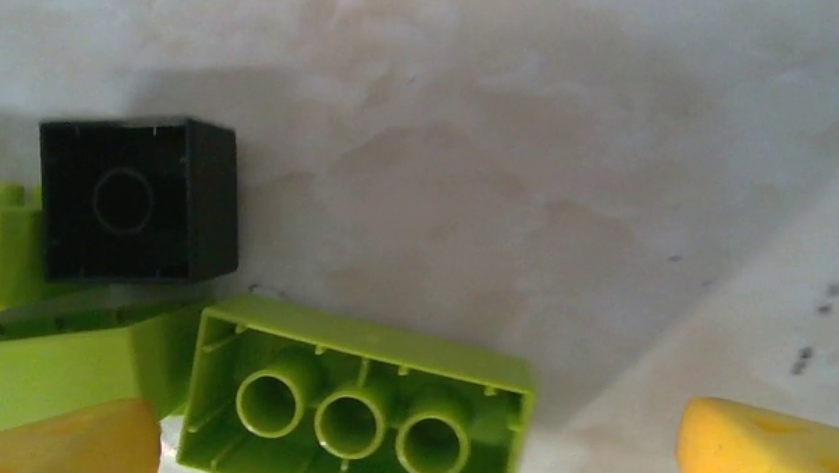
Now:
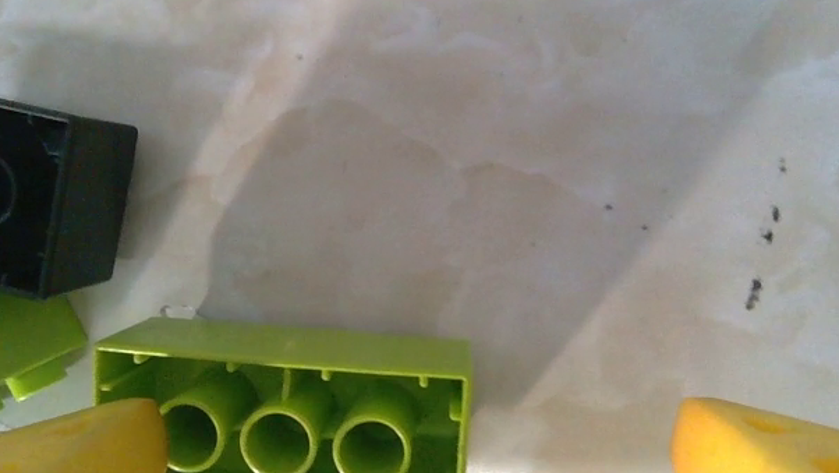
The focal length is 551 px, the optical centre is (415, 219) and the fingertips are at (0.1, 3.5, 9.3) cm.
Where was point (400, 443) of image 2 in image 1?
[457, 443]
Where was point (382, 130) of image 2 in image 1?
[477, 156]
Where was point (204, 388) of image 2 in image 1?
[289, 365]
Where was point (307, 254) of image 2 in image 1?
[390, 258]
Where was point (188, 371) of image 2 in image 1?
[277, 349]
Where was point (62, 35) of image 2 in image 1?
[203, 31]
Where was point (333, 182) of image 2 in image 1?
[425, 196]
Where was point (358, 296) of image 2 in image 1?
[431, 303]
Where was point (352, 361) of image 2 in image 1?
[428, 361]
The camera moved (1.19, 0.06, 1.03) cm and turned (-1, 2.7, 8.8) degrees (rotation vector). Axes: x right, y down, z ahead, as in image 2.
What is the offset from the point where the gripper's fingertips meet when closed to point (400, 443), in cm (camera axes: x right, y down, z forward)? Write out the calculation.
In image 1: (457, 443)
Lens distortion: small
Corrected for the turn = (457, 443) rotated by (1, -2.7, -8.8) degrees = (464, 424)
Shift in x = 464 − 400 = 64 px
Pixels from centre = 464 − 415 = 49 px
Depth = (focal length × move right − pixels from centre × move ahead) / shift = (551 × 1.19 − 49 × 1.03) / 64 = (655.69 − 50.47) / 64 = 605.22 / 64 = 9.5 cm
Right of the camera = (x − centre x) × depth / focal length = (400 − 415) × 9.5 / 551 = -0.3 cm
Down from the camera = (y − centre y) × depth / focal length = (443 − 219) × 9.5 / 551 = 3.9 cm
Offset = (right, down, depth) − fingertips = (-0.3, 3.9, 9.5) − (0.1, 3.5, 9.3) = (-0.4, 0.4, 0.2) cm
If I closed now, would that point be between the fingertips? yes
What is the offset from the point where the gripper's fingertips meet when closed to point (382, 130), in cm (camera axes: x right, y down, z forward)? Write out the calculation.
In image 1: (477, 156)
Lens distortion: small
Corrected for the turn = (477, 156) rotated by (1, -2.7, -8.8) degrees = (440, 140)
Shift in x = 440 − 382 = 58 px
Pixels from centre = 440 − 415 = 25 px
Depth = (focal length × move right − pixels from centre × move ahead) / shift = (551 × 1.19 − 25 × 1.03) / 58 = (655.69 − 25.75) / 58 = 629.94 / 58 = 10.9 cm
Right of the camera = (x − centre x) × depth / focal length = (382 − 415) × 10.9 / 551 = -0.7 cm
Down from the camera = (y − centre y) × depth / focal length = (130 − 219) × 10.9 / 551 = -1.8 cm
Offset = (right, down, depth) − fingertips = (-0.7, -1.8, 10.9) − (0.1, 3.5, 9.3) = (-0.8, -5.3, 1.6) cm
If I closed now, would that point be between the fingertips? no
